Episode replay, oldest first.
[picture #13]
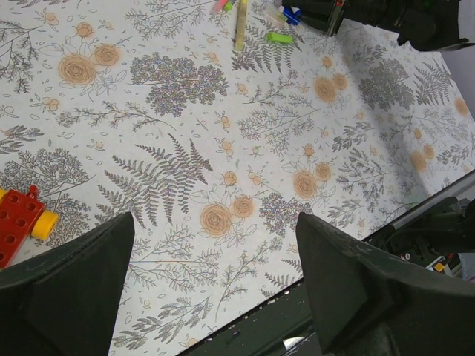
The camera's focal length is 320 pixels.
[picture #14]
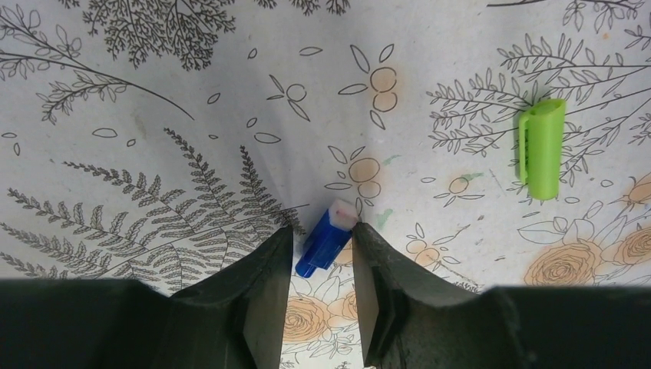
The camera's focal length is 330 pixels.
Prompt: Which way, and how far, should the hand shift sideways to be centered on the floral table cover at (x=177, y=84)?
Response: 50 mm to the left

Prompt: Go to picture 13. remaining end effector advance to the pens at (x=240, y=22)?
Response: around 401 mm

